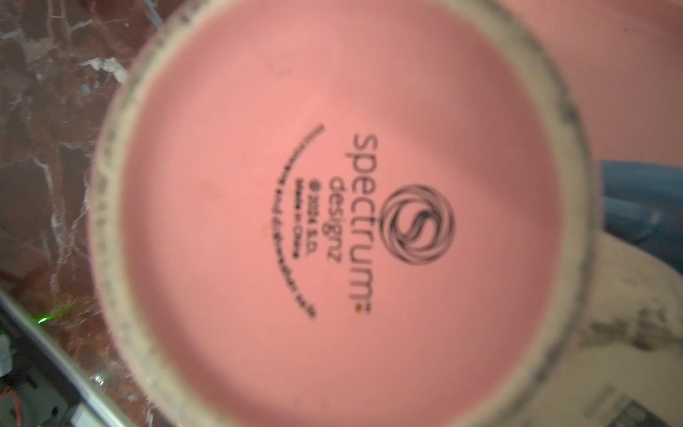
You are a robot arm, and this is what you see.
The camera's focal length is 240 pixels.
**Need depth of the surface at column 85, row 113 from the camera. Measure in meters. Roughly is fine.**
I'd say 0.21 m.

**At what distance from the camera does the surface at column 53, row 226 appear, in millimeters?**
Somewhere near 225 mm.

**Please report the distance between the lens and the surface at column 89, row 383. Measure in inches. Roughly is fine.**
The depth is 9 in.

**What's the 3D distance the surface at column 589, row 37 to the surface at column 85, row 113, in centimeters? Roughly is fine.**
The distance is about 37 cm.

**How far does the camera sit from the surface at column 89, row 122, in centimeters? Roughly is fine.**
21 cm, roughly.

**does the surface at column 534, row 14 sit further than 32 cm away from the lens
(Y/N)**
N

